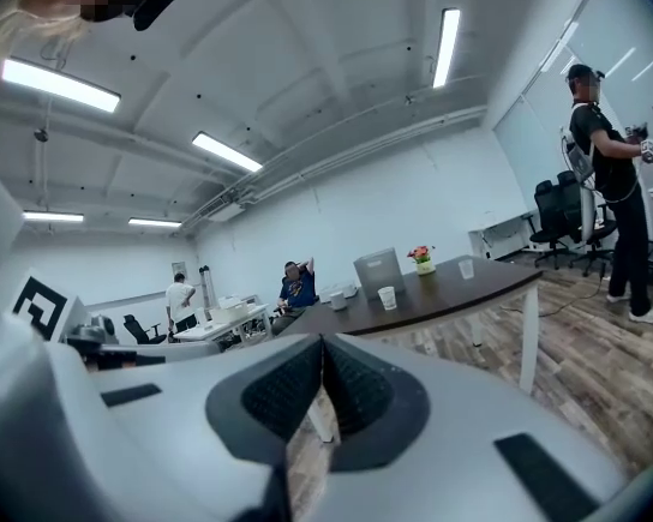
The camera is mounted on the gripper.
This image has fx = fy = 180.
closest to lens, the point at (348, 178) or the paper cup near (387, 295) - the paper cup near (387, 295)
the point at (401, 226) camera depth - 10 feet
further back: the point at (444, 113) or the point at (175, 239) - the point at (175, 239)
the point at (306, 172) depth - 10 feet
